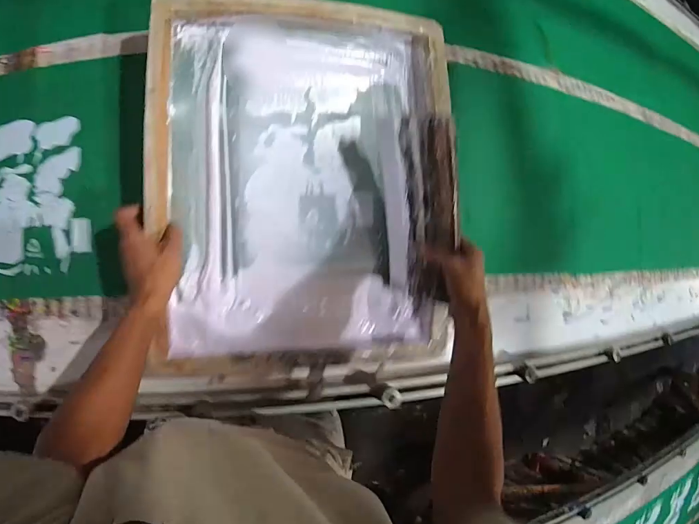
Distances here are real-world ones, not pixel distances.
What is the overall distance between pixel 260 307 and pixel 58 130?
16.96 inches

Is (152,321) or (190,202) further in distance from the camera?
(190,202)

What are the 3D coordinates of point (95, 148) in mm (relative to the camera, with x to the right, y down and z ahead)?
(-376, -184, 547)

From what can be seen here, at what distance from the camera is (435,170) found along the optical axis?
551mm

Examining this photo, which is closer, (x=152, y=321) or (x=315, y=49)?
(x=152, y=321)

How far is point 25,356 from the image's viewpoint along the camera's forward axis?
0.510 m

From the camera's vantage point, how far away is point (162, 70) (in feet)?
1.619

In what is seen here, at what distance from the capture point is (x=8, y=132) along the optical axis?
48.9 cm

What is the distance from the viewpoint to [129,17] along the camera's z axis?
557mm

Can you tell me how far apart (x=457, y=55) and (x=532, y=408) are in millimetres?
1513

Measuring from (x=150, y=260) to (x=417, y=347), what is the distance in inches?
16.60

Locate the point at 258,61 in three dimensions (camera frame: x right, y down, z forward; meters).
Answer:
(-0.120, -0.301, 0.575)

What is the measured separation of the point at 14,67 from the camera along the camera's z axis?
499 millimetres

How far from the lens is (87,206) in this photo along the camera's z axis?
0.547 m

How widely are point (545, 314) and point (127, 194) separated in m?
0.790

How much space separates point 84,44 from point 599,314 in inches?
45.08

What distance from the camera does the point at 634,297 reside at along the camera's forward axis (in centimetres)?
89.6

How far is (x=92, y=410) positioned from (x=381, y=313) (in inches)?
17.52

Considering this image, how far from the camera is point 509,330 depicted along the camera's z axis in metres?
0.768

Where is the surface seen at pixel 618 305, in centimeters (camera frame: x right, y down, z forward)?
(65.9, 8.6, 86.7)

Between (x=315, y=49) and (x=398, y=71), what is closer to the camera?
(x=315, y=49)
